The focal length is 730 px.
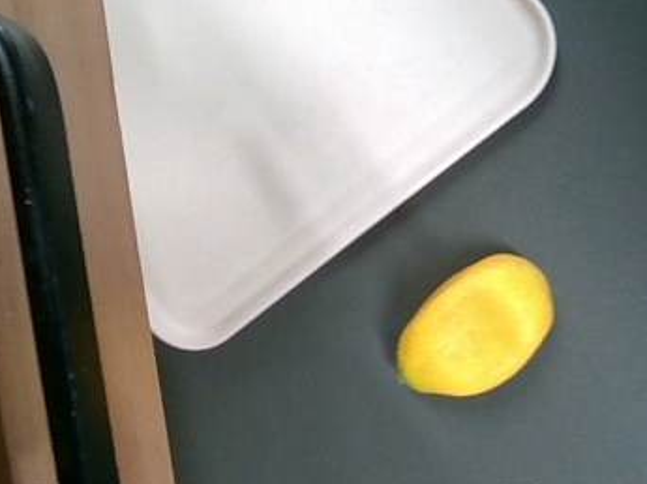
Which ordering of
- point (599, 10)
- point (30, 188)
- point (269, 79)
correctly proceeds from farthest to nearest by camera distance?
point (269, 79)
point (599, 10)
point (30, 188)

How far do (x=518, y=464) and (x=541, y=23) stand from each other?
0.751 feet

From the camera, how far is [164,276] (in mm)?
414

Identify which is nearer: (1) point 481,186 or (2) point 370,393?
(1) point 481,186

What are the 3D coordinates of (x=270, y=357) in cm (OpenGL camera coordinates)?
(-3.0, -6.5, -40.8)

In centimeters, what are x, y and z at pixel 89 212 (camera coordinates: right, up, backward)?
(-6.8, 0.8, -21.1)

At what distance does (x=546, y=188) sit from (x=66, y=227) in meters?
0.282

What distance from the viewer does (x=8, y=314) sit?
17.0 centimetres

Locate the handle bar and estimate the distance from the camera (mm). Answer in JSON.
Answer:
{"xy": [57, 289], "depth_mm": 134}

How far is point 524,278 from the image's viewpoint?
1.123ft

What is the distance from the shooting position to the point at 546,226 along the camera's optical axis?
0.369 m

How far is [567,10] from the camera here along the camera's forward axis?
357 millimetres

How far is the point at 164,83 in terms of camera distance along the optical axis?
0.403 meters

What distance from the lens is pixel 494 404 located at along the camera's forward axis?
38.5 centimetres

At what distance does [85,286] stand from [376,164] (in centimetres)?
25.6

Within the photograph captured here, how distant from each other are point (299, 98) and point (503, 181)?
0.380 ft

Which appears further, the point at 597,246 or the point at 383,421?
the point at 383,421

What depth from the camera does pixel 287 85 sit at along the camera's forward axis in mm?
388
